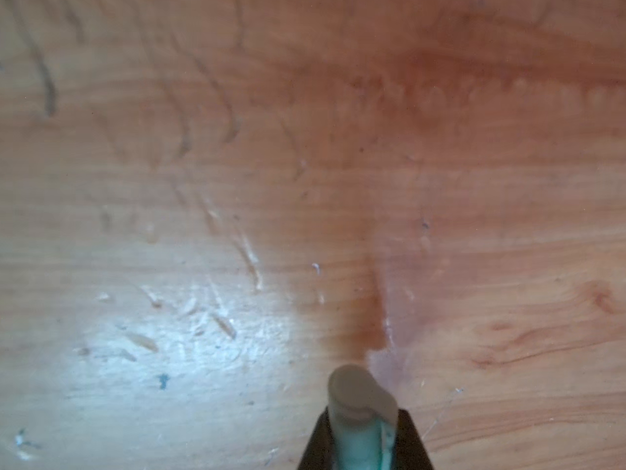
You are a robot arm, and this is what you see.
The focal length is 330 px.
Measured in 3D, the distance from the spot at pixel 187,102 to the capped pen at 357,444 is 8 cm.
Measured in 3D, the distance from the spot at pixel 448,359 to the spot at pixel 619,223 is 7 cm.
Measured in 3D, the distance from the spot at pixel 610,335 to the spot at pixel 607,87 is 9 cm.
Measured in 3D, the distance from the spot at pixel 41,211 to the spot at pixel 14,370 is 5 cm.
From the lens, the capped pen at 357,444 is about 8 cm away.
